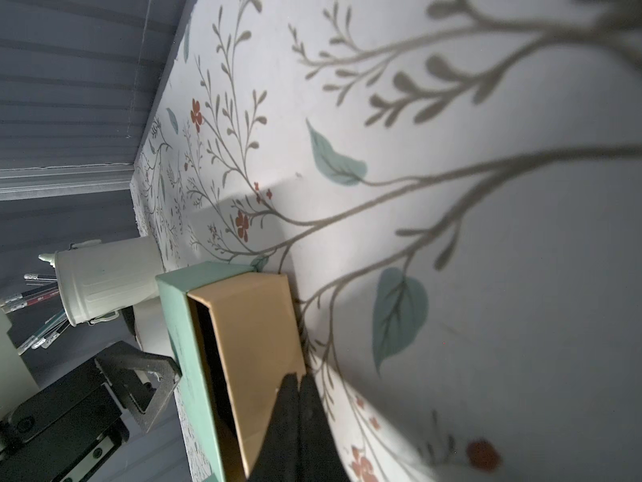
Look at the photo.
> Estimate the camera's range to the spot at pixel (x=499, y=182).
49 millimeters
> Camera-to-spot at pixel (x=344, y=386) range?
96 millimeters
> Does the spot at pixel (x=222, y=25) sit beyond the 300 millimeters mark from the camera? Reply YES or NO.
NO
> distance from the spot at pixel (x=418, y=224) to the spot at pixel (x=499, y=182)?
17 millimeters
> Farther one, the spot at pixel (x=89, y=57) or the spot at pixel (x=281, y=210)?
the spot at pixel (x=89, y=57)
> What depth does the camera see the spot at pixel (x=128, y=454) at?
605 millimeters
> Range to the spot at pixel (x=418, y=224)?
62 millimeters
